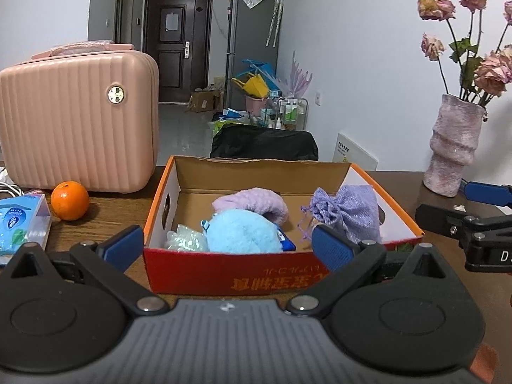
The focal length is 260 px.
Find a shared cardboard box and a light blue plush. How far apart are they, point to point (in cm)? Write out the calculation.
Shared cardboard box: pixel (191, 181), depth ≈ 44.7 cm
Light blue plush: pixel (233, 231), depth ≈ 27.3 cm
Gap in the image plane ≈ 7.8 cm
Depth gap = 44.7 − 27.3 = 17.4 cm
Total distance = √(gap in the image plane² + depth gap²) = √(7.8² + 17.4²) = 19.1 cm
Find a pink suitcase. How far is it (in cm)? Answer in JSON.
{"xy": [76, 111], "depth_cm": 34.7}
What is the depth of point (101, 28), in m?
2.39
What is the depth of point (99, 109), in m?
0.35
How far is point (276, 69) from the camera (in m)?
2.83
